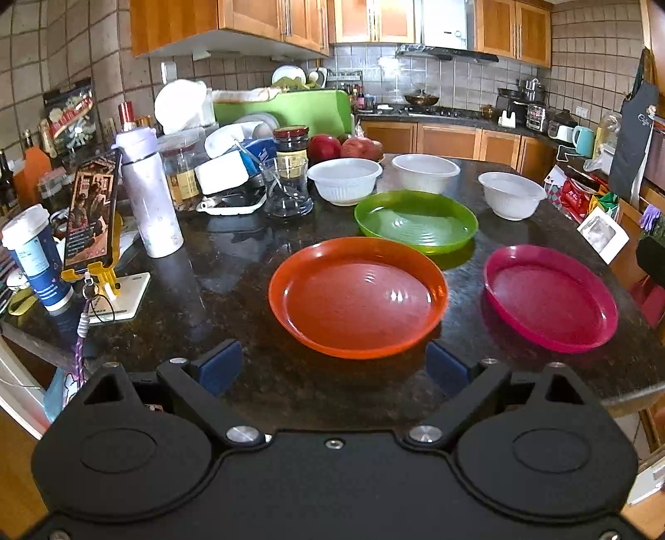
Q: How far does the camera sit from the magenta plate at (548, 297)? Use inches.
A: around 11.5 inches
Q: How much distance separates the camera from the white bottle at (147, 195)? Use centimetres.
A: around 34.6 centimetres
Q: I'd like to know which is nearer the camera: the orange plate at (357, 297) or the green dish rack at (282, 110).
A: the orange plate
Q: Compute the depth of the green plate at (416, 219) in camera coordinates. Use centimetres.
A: around 43.8 centimetres
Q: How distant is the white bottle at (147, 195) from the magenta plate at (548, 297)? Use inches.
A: around 20.1 inches
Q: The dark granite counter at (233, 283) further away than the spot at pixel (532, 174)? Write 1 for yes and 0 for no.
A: 0
